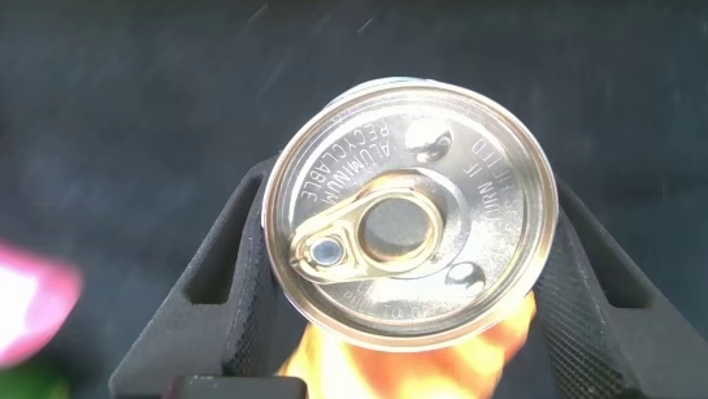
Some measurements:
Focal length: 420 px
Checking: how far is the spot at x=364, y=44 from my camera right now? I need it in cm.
The spot at x=364, y=44 lies at roughly 15.2 centimeters from the camera.
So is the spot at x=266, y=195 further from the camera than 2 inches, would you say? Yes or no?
Yes
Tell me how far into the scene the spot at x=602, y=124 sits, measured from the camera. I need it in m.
The spot at x=602, y=124 has a depth from the camera of 0.156 meters.
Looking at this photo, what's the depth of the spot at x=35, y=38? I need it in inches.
The camera is separated from the spot at x=35, y=38 by 6.2 inches.
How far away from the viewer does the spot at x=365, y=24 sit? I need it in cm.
In this image, the depth of the spot at x=365, y=24 is roughly 15.0 centimeters.
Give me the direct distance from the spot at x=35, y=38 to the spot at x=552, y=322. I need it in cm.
A string stretched from the spot at x=35, y=38 to the spot at x=552, y=322 would measure 19.6 centimeters.
